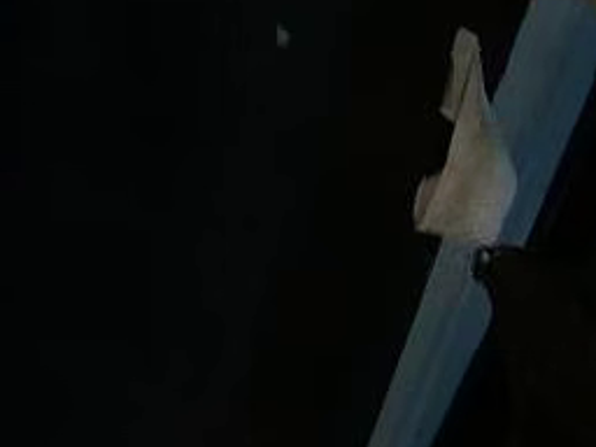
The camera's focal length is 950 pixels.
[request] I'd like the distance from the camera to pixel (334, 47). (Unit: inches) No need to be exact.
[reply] Looks like 24 in.
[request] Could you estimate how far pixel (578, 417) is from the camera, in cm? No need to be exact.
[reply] Maybe 9 cm.
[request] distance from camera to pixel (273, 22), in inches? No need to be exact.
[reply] Approximately 23 in.
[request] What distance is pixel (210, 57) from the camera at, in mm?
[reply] The depth is 595 mm.
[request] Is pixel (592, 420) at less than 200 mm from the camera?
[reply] Yes.
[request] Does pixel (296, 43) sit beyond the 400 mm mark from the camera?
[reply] Yes.
